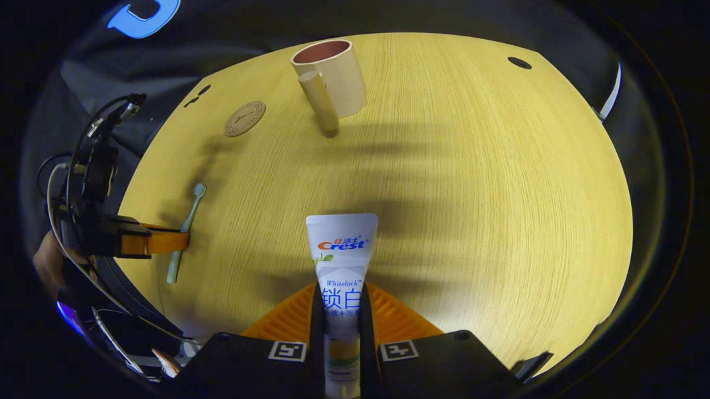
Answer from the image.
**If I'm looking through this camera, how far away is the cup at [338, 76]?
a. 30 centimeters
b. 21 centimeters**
b

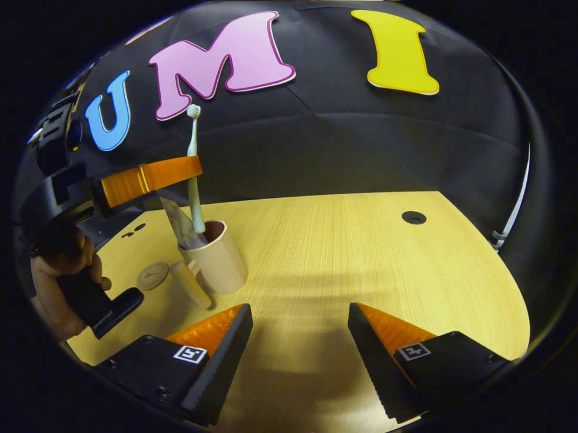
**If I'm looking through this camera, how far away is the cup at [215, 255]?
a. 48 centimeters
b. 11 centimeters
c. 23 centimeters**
c

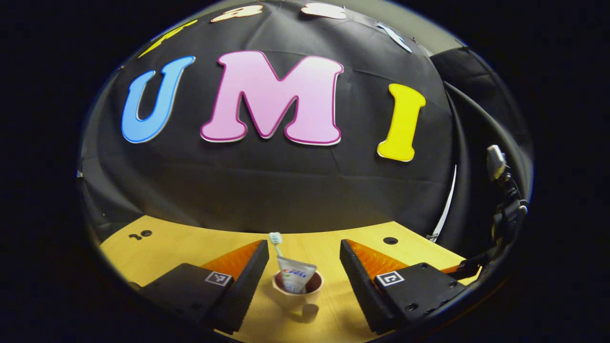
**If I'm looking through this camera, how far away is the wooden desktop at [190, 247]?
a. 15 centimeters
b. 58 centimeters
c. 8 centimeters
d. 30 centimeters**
d

